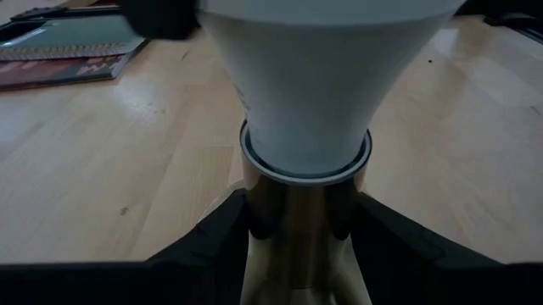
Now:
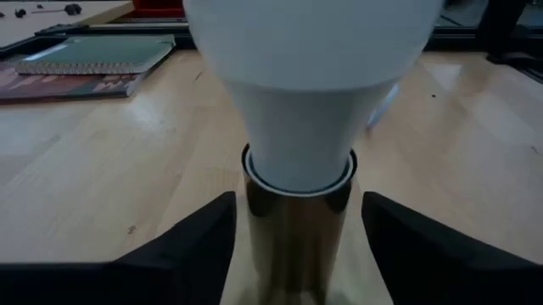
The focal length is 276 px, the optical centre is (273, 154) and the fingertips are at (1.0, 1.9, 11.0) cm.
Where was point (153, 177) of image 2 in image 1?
[144, 159]
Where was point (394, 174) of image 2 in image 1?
[395, 140]
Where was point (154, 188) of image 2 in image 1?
[145, 170]
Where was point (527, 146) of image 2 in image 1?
[527, 106]
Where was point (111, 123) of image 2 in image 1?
[97, 107]
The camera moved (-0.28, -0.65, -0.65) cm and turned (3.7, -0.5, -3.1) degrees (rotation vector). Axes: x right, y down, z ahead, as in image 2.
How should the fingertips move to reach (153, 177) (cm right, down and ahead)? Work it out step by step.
Match in image 1: (144, 159)
Lens distortion: small
Without the rotation = (144, 159) rotated by (-3.7, 0.5, 3.1) degrees = (146, 170)
Parallax in x = 146 - 153 = -7 px, too small to triangulate
Estimated depth ~ 20.7 cm
Right of the camera = (x - centre x) * depth / focal length = (153 - 273) * 20.7 / 276 = -9.0 cm
Down from the camera = (y - centre y) * depth / focal length = (177 - 154) * 20.7 / 276 = 1.7 cm
Offset = (right, down, depth) - fingertips = (-9.0, 1.7, 20.7) - (1.0, 1.9, 11.0) = (-10.0, -0.2, 9.7) cm
Would the fingertips close on that exact spot? no
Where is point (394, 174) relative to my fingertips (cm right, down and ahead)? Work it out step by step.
Match in image 1: (395, 140)
Lens distortion: small
Without the rotation = (395, 140) rotated by (-3.7, 0.5, 3.1) degrees = (398, 165)
Parallax in y = 165 - 174 = -9 px, too small to triangulate
Estimated depth ~ 20.9 cm
Right of the camera = (x - centre x) * depth / focal length = (394 - 273) * 20.9 / 276 = 9.2 cm
Down from the camera = (y - centre y) * depth / focal length = (174 - 154) * 20.9 / 276 = 1.5 cm
Offset = (right, down, depth) - fingertips = (9.2, 1.5, 20.9) - (1.0, 1.9, 11.0) = (8.2, -0.4, 9.9) cm
Would the fingertips close on that exact spot? no
